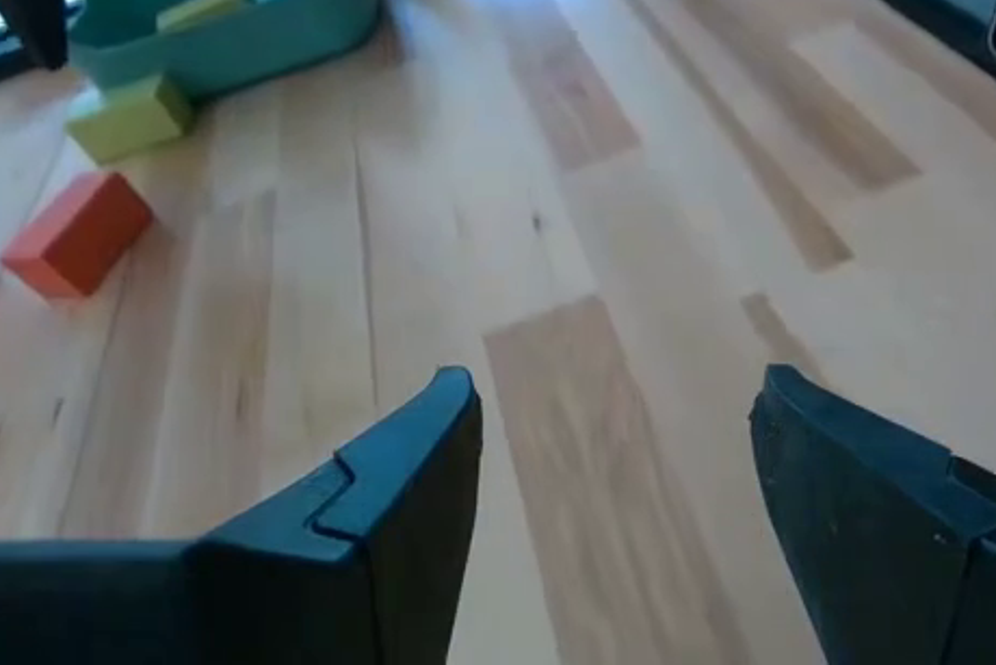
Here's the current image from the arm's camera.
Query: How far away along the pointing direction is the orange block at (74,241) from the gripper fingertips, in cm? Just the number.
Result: 22.6
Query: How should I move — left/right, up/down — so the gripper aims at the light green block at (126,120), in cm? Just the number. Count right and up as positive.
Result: (-26.5, +0.4)
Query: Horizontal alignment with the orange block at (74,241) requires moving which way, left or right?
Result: left
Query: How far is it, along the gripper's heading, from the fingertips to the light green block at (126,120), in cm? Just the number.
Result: 32.7
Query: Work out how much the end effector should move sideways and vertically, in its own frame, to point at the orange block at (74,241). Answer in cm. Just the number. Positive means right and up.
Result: (-24.1, -4.1)
